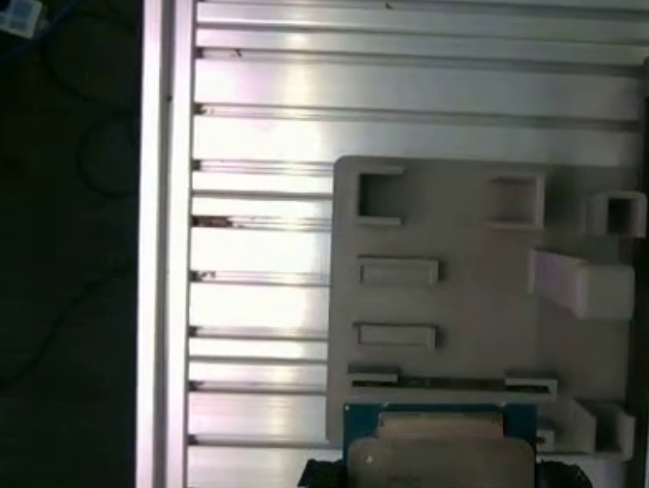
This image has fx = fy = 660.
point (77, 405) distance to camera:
52.6 inches.
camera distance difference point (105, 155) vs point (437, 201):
33.0 inches.
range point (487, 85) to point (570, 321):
7.0 inches.
